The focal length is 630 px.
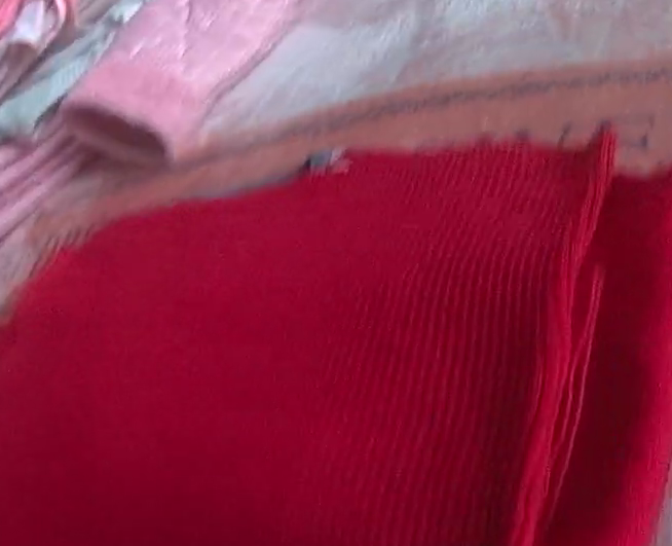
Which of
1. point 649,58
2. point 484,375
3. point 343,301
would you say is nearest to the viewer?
point 484,375

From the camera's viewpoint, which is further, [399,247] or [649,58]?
[649,58]

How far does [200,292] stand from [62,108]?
0.263 meters

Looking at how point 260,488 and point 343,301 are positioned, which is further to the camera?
point 343,301

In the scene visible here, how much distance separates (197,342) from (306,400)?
0.078 meters

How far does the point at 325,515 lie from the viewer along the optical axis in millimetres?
174

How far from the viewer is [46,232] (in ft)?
1.798

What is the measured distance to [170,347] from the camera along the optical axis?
0.276 metres

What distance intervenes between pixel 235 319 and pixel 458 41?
0.215 m

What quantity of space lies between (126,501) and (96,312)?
0.149 metres

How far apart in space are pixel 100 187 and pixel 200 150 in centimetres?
14.0

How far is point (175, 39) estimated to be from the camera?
0.466 meters

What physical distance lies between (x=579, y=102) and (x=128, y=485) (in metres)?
0.251

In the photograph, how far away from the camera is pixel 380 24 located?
0.434 meters

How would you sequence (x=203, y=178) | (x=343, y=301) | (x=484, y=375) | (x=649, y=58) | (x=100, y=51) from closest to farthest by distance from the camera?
(x=484, y=375), (x=343, y=301), (x=649, y=58), (x=203, y=178), (x=100, y=51)

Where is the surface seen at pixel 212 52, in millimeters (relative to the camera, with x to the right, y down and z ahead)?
(-103, -172, 465)

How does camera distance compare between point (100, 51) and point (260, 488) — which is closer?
point (260, 488)

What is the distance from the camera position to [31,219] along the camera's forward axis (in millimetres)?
602

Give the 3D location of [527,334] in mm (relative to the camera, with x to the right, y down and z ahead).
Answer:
(55, 17, 174)

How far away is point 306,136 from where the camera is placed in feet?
1.195

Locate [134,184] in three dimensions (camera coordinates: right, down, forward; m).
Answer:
(-0.161, -0.075, 0.479)

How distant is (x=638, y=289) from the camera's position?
165 mm

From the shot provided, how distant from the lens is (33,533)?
0.861 feet
